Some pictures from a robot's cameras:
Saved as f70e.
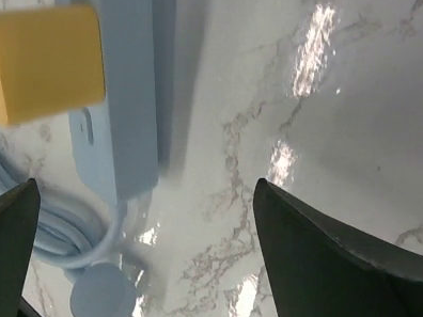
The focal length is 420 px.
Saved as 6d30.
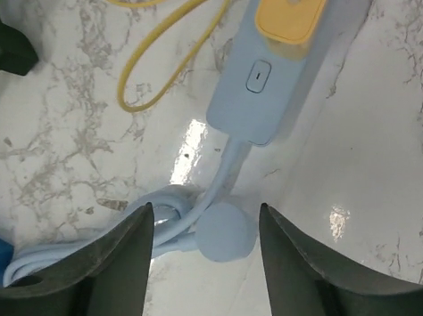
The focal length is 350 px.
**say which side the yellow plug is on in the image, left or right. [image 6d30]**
right

